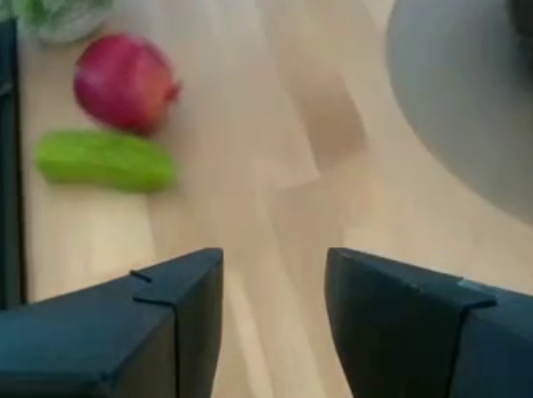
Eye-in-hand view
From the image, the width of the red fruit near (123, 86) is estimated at 8.0 cm.
